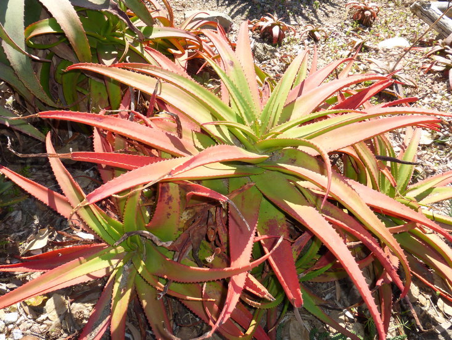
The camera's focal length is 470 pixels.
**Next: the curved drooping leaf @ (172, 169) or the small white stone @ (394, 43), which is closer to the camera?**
The curved drooping leaf

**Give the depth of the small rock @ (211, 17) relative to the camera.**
1707 mm

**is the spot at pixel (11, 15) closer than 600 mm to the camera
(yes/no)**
No

